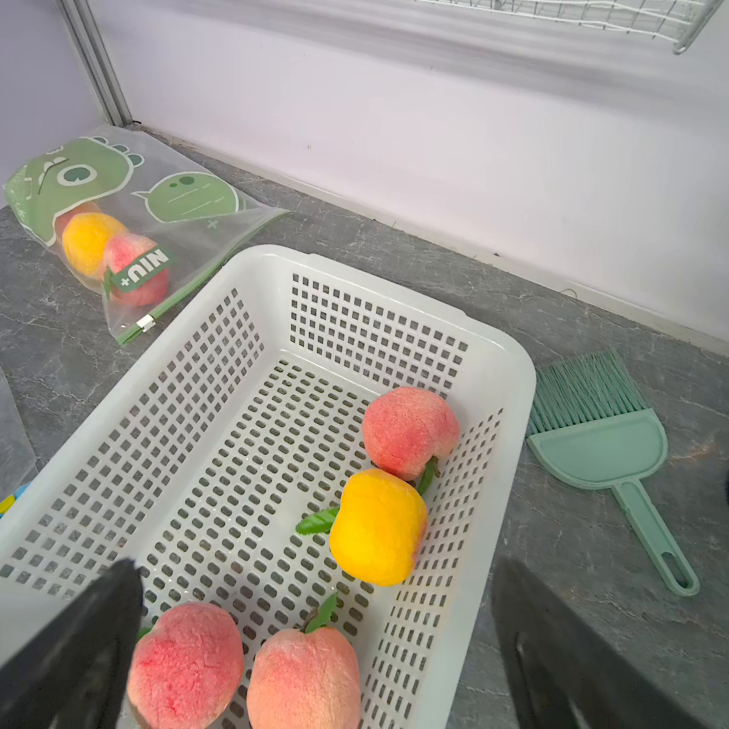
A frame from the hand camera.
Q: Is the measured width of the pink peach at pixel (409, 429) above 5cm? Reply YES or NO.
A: YES.
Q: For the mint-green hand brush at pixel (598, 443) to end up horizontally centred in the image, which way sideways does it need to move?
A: Left.
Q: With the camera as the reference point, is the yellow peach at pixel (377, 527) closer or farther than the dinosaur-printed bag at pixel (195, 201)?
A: Closer.
